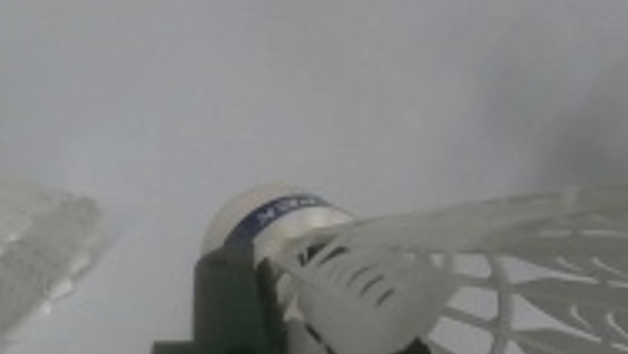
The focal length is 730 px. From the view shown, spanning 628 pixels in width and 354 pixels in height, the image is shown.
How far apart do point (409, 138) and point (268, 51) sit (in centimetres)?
8.1

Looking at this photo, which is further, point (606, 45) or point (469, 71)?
point (606, 45)

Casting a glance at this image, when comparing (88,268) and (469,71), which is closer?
(88,268)

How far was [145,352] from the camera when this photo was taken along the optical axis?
0.262 meters

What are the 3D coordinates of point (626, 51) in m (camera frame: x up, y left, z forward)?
(0.075, -0.188, 0.486)

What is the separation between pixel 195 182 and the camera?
303 mm

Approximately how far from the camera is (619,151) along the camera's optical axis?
17.52 inches

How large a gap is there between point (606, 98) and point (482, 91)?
0.094 metres

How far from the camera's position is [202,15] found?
342mm

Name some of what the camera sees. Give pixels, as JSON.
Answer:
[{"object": "white shuttlecock", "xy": [502, 298]}]

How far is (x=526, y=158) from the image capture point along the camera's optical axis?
40.6 cm

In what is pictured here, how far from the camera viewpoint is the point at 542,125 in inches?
16.62

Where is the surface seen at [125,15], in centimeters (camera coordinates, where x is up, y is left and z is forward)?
(7.1, 8.4, 32.1)

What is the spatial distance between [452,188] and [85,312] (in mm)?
195

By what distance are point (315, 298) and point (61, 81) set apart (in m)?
0.221

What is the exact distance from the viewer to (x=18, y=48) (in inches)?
11.38

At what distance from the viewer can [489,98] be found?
1.348 feet

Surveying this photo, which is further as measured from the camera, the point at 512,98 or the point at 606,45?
the point at 606,45
